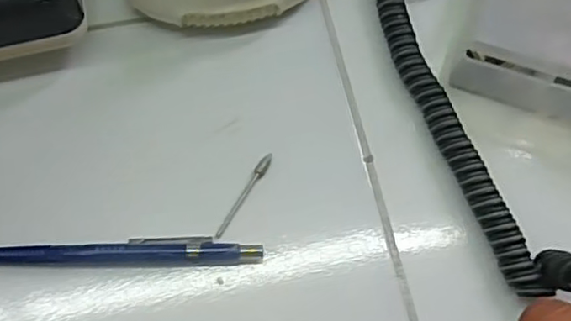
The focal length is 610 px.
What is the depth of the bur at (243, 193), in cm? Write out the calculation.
Endpoints: (272, 154), (212, 239)
True span ≈ 4.7 cm
Span in pixels = sqrt((272 - 212)^2 + (239 - 154)^2) = 104 px
Distance from the camera = focal length * true span / span in pixels = 610 * 4.7 / 104 = 27.6 cm
